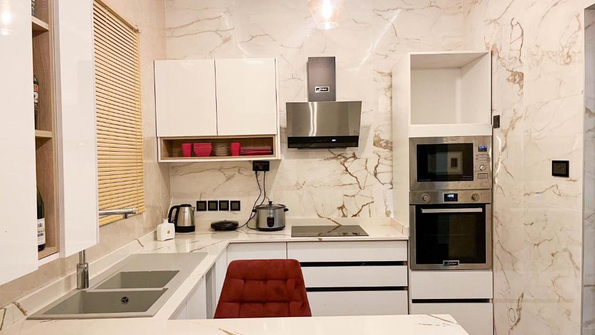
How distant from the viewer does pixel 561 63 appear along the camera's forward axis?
2.01 metres

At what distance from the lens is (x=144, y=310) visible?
1850mm

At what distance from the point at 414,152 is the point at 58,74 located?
2.33 m

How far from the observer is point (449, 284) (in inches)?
115

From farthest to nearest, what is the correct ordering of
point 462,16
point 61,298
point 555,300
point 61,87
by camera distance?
point 462,16, point 555,300, point 61,298, point 61,87

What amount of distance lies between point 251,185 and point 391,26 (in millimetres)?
1801

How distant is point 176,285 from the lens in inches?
72.9

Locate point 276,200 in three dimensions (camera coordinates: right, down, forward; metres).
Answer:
(-0.18, 0.29, 3.46)

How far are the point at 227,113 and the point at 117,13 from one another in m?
0.99

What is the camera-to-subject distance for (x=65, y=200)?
1208mm

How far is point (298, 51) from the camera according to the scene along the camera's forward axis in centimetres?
342

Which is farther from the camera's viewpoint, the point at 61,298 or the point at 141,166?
the point at 141,166

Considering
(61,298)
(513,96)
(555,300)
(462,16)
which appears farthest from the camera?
(462,16)

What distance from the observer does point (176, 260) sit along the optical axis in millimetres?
2354

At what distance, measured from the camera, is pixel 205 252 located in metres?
2.54

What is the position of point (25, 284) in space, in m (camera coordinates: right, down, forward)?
(-1.08, 0.47, 1.60)

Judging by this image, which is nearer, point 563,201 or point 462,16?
point 563,201

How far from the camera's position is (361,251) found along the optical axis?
2.93m

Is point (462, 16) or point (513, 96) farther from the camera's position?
point (462, 16)

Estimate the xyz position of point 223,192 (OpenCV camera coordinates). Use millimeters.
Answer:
(-634, 218, 3467)

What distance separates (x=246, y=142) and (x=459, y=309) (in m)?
2.10

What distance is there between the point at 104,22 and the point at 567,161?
8.49 feet

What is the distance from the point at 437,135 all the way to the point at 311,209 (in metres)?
1.20
